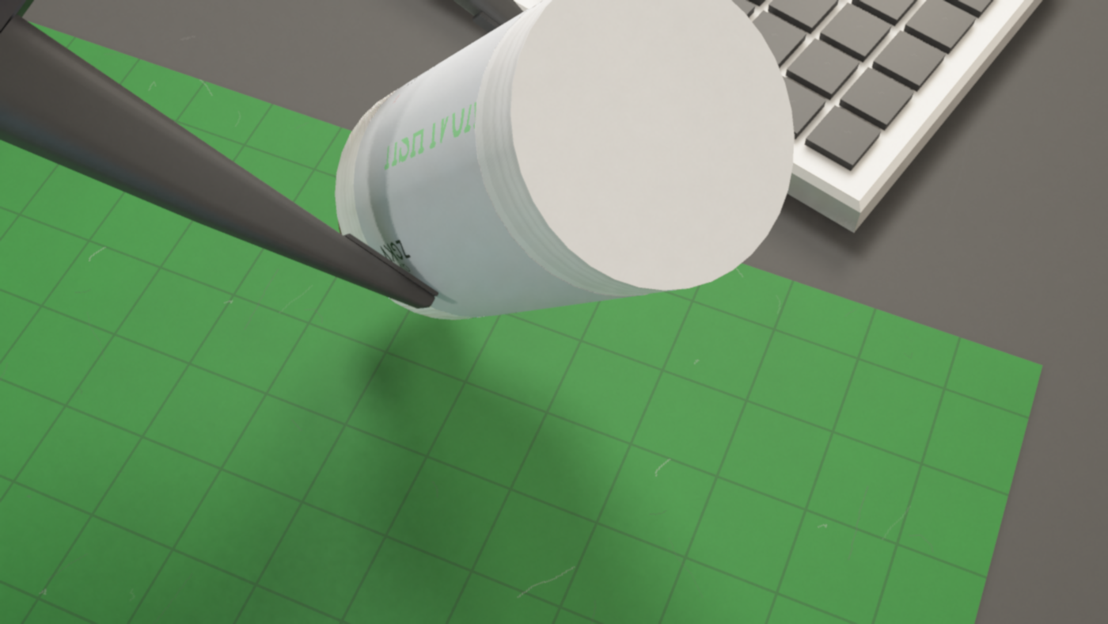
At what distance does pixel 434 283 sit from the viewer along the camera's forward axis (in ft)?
0.927

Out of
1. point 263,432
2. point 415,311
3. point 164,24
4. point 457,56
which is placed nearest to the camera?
point 457,56

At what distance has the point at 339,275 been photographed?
277 mm

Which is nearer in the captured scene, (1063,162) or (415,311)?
(415,311)

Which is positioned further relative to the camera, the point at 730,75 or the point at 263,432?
the point at 263,432

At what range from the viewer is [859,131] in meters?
0.390

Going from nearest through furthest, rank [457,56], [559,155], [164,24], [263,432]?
[559,155]
[457,56]
[263,432]
[164,24]

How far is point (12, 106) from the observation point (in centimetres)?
24.3

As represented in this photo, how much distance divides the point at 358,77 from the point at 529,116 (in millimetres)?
214

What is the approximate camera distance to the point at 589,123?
228 millimetres

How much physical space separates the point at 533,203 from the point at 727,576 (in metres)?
0.150

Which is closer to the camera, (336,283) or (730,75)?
(730,75)

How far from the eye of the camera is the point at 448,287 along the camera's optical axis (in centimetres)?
28.0

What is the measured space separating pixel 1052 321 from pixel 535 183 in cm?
21.2

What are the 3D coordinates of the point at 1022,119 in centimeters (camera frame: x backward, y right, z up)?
(-41.4, 14.6, 6.0)

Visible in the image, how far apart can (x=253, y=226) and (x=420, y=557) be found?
11.1cm

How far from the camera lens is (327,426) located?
14.13 inches

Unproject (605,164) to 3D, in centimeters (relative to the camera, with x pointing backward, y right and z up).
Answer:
(-22.9, 0.9, 2.5)

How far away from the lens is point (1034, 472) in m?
0.352

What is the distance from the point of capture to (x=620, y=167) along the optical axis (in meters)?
0.230

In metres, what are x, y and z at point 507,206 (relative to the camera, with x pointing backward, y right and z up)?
(-0.231, -0.008, 0.018)

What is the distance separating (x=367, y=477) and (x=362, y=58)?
5.83 inches

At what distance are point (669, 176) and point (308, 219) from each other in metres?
0.080
